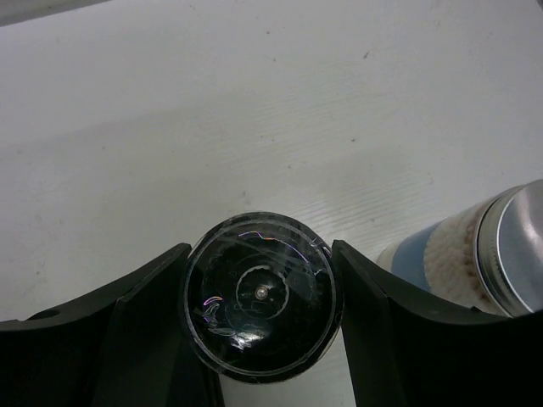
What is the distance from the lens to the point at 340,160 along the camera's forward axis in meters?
0.285

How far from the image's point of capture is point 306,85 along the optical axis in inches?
12.06

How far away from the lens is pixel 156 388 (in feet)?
0.334

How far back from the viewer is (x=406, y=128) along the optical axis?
0.293 m

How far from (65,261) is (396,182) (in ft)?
0.909

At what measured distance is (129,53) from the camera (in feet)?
1.042

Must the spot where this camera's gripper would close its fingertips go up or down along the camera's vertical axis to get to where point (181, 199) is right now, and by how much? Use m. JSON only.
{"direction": "up", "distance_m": 0.025}

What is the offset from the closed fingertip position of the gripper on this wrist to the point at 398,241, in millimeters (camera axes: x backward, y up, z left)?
(-103, -7, -100)

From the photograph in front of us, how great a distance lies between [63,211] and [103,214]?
3.5 cm

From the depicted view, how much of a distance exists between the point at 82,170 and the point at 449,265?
285 mm

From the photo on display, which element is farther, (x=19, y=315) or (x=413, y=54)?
(x=413, y=54)

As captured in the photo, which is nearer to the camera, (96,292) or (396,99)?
(96,292)

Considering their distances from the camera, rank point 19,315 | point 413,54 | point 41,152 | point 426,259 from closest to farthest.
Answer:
point 426,259 → point 19,315 → point 41,152 → point 413,54

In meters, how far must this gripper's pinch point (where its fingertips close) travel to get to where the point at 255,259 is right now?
0.022

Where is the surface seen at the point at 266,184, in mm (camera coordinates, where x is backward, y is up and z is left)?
(-280, 18, 5)

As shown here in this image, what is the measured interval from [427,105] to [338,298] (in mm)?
246

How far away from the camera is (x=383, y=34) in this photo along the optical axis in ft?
1.056

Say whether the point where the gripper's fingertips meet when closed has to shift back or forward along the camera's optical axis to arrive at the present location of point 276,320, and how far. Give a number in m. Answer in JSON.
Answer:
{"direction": "back", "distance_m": 0.028}

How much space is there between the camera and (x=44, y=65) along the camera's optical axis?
315mm

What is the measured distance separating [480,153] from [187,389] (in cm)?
30.3

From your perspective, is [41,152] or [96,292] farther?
[41,152]

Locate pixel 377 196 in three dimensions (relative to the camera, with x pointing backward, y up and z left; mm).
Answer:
(-276, 8, -87)

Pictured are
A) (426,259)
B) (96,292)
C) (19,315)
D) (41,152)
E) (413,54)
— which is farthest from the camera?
(413,54)

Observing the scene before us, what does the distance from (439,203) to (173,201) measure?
0.220 metres

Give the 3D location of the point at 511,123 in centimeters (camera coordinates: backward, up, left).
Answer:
(-29.4, 7.4, -21.3)

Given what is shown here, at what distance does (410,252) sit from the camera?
0.626 ft

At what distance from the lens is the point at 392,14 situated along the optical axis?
328mm
